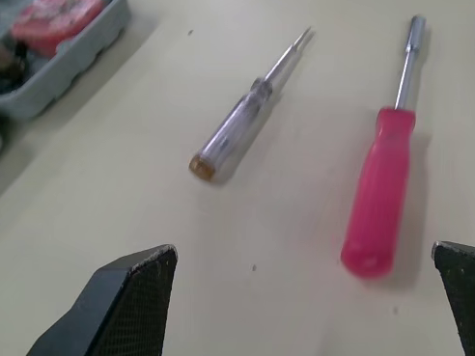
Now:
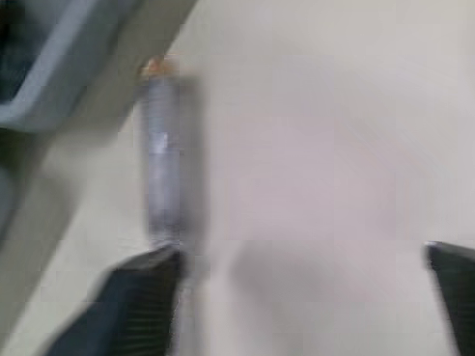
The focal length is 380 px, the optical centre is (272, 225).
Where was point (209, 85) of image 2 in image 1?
[123, 98]
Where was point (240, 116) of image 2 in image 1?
[137, 110]
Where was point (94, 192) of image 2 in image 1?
[47, 150]
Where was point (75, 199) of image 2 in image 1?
[36, 153]
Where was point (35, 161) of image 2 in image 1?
[18, 137]
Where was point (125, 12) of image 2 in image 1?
[83, 69]
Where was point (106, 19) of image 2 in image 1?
[71, 70]
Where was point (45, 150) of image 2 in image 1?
[25, 132]
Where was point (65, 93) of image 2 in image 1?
[42, 99]
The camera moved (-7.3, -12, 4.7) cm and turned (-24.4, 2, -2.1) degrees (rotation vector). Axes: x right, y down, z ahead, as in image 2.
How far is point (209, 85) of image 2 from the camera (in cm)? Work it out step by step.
In image 1: (123, 98)
Lens distortion: small
Corrected for the turn = (123, 98) rotated by (24.4, -2, 2.1) degrees = (69, -141)
Parallax in y = -141 − 85 = -226 px
Pixels from centre = -141 − 225 = -366 px
Depth = (focal length × move down − pixels from centre × move ahead) ÷ parallax = (380 × (-12) − (-366) × 4.7) ÷ (-226) = (-4560 − (-1720.2)) ÷ (-226) = -2839.8 ÷ (-226) = 12.6 cm
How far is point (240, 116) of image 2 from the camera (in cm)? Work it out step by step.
In image 1: (137, 110)
Lens distortion: small
Corrected for the turn = (137, 110) rotated by (24.4, -2, 2.1) degrees = (91, -120)
Parallax in y = -120 − 116 = -236 px
Pixels from centre = -120 − 225 = -345 px
Depth = (focal length × move down − pixels from centre × move ahead) ÷ parallax = (380 × (-12) − (-345) × 4.7) ÷ (-236) = (-4560 − (-1621.5)) ÷ (-236) = -2938.5 ÷ (-236) = 12.5 cm
